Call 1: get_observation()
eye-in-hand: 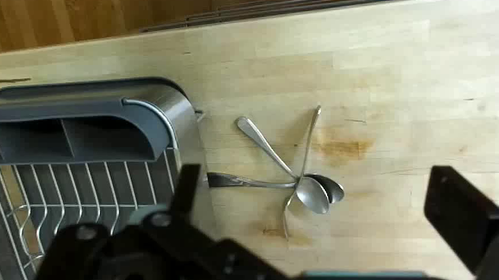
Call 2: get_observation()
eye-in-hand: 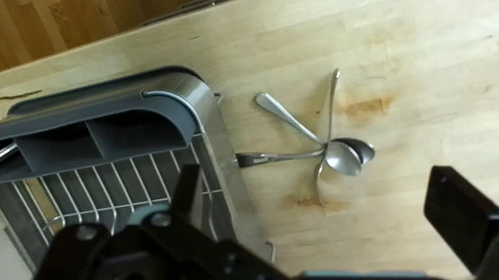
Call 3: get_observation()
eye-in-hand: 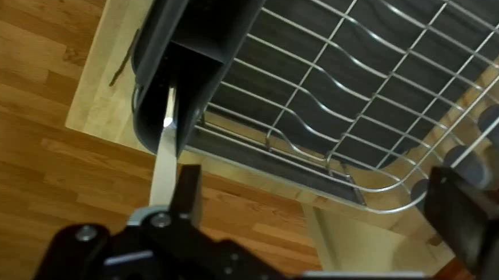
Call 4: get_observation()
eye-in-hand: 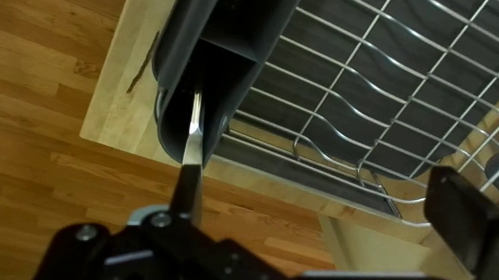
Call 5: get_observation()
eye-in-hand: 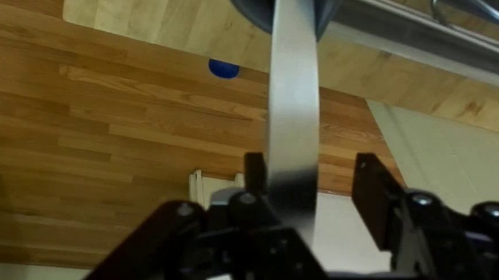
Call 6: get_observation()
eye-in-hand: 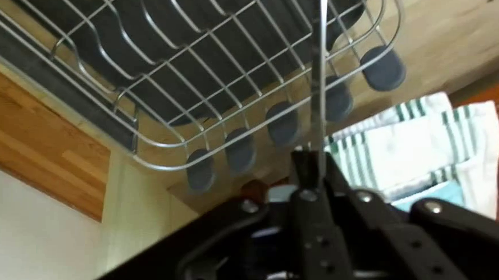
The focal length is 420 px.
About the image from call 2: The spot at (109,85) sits 51.1 centimeters from the camera.
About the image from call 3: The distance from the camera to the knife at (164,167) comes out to 37.2 centimeters.
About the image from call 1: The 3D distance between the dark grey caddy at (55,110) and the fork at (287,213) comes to 32.7 centimeters.
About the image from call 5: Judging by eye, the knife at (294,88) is 15.0 centimeters from the camera.
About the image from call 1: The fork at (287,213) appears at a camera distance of 58.5 centimeters.
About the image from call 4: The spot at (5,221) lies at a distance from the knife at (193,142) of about 174.5 centimeters.
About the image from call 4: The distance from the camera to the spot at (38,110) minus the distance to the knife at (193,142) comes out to 112.4 centimeters.
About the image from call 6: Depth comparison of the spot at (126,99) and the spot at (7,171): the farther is the spot at (7,171).
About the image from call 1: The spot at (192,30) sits 51.3 centimeters from the camera.
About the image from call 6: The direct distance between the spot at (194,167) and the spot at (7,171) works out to 167.4 centimeters.
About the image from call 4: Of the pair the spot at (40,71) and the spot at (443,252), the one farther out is the spot at (40,71).
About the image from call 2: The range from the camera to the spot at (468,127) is 51.7 centimeters.
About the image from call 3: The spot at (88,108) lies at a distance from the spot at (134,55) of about 12.4 centimeters.
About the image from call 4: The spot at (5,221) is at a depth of 174.4 centimeters.
